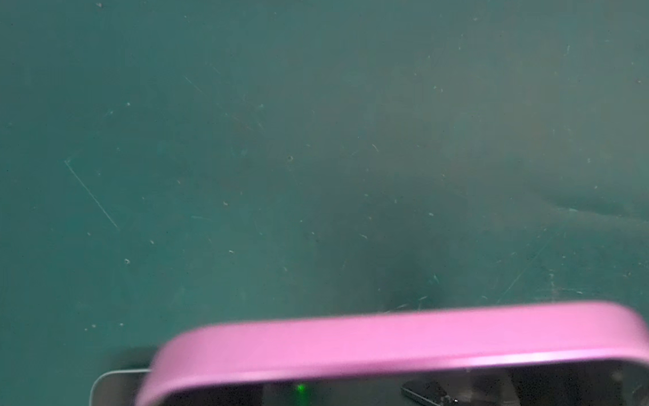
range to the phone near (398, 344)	4.7 cm.
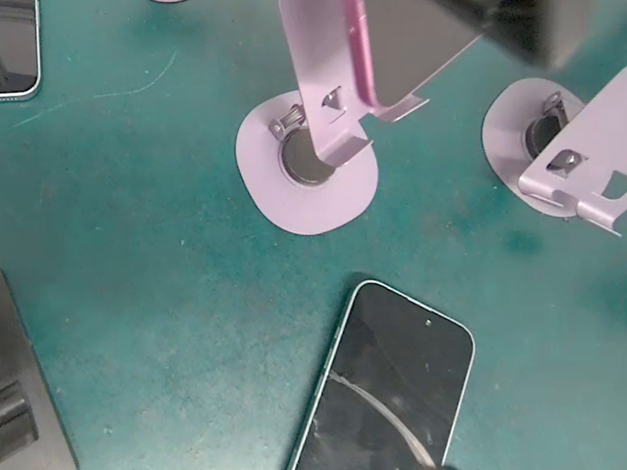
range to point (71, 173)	26.7 cm.
